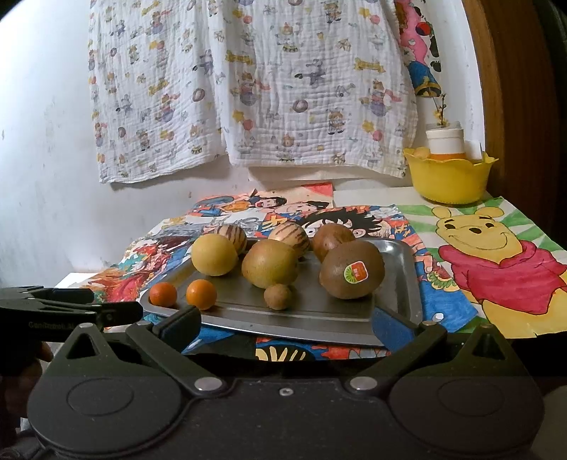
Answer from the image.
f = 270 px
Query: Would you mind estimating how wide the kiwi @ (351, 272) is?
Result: Edge to edge, the kiwi @ (351, 272) spans 6.4 centimetres.
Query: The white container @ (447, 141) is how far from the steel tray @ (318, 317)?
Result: Going straight from the steel tray @ (318, 317) to the white container @ (447, 141) covers 42.4 centimetres.
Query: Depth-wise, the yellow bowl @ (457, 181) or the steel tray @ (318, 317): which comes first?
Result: Comparing the yellow bowl @ (457, 181) with the steel tray @ (318, 317), the nearer to the camera is the steel tray.
